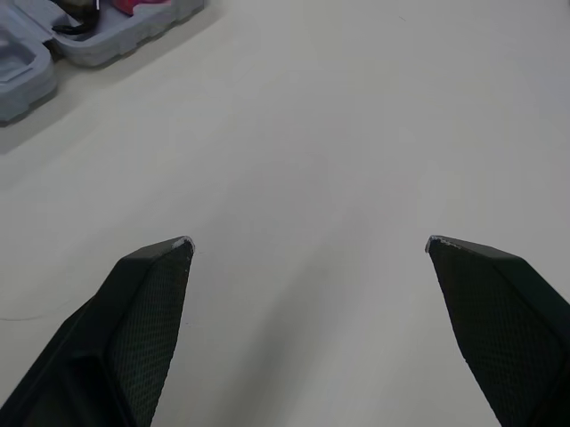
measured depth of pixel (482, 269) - 8 centimetres
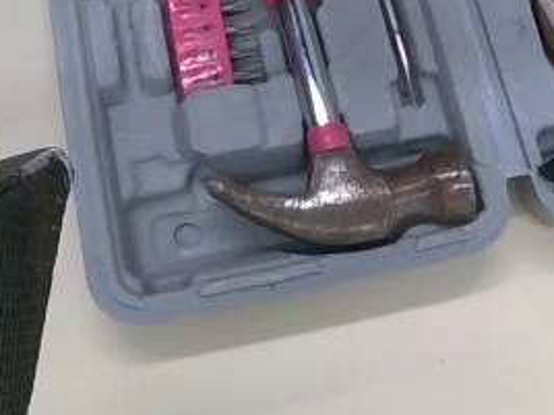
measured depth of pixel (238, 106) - 24 centimetres
